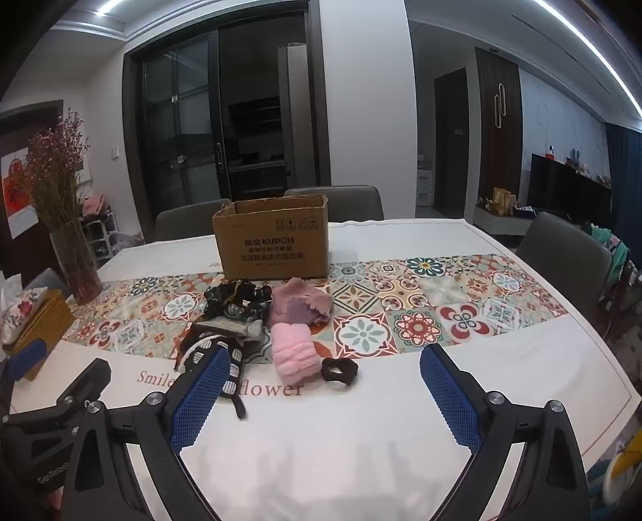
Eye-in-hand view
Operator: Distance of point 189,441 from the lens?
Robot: 6.3cm
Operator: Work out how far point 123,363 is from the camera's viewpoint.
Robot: 31.3cm
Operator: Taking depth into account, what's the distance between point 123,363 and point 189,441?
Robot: 41.4cm
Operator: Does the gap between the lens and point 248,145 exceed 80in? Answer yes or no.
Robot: yes
